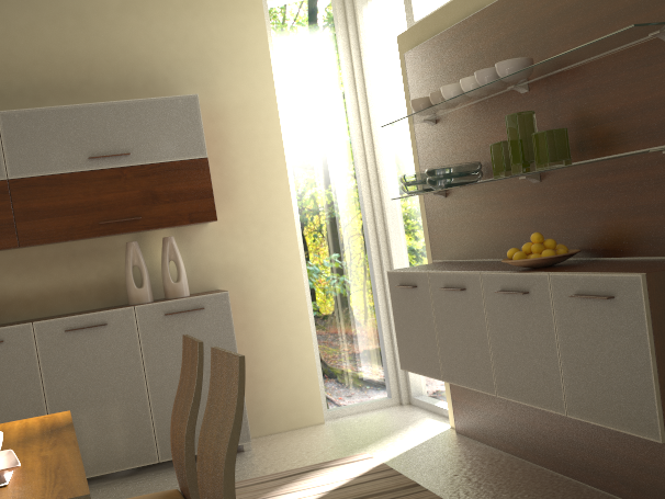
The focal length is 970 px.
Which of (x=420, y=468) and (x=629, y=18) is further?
(x=420, y=468)

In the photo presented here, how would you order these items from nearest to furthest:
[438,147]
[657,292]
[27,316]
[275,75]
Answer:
[657,292]
[438,147]
[27,316]
[275,75]

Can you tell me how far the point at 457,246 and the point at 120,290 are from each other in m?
2.24

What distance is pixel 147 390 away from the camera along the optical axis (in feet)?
19.6

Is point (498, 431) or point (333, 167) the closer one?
point (498, 431)

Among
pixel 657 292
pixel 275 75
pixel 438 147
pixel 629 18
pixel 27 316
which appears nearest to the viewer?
pixel 657 292

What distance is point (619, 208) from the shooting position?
378cm

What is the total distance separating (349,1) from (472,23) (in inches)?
84.8

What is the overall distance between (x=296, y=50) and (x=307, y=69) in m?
0.14

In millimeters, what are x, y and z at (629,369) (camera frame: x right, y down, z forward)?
(1015, 408, 3255)

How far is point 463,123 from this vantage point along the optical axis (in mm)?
5037

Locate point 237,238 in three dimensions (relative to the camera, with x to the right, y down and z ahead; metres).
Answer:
(-0.62, -0.07, 6.48)

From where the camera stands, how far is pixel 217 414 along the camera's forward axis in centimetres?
284

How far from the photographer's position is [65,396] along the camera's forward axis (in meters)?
5.82

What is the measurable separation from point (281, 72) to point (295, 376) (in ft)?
6.77

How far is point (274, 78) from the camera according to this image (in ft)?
21.9

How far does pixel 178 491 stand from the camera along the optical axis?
11.4 ft

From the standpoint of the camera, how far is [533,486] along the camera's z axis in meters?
4.44

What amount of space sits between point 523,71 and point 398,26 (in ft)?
7.72

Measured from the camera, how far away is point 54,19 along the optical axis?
6178 mm

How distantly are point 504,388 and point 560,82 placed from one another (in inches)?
52.8

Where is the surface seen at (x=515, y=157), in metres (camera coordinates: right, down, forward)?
(0.78, -0.39, 4.11)

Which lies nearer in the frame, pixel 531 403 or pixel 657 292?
pixel 657 292
